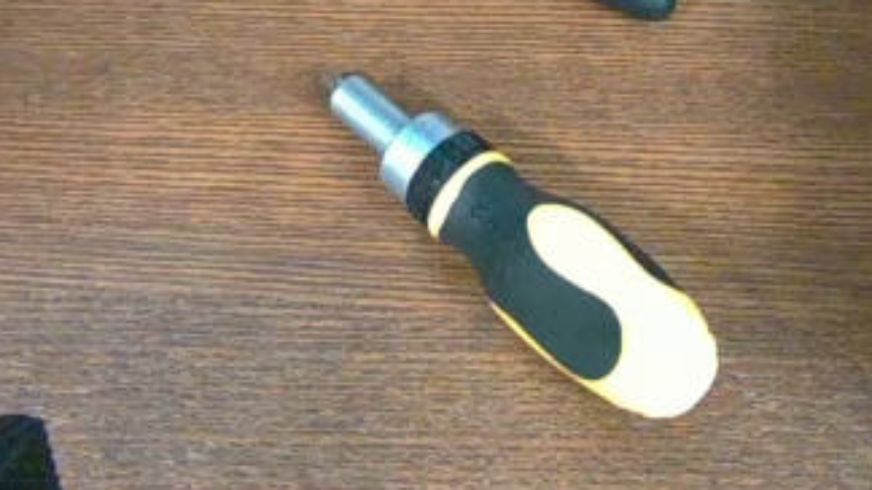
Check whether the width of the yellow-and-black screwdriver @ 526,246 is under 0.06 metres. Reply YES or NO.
YES
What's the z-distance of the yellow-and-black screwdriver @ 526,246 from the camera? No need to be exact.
0.18 metres
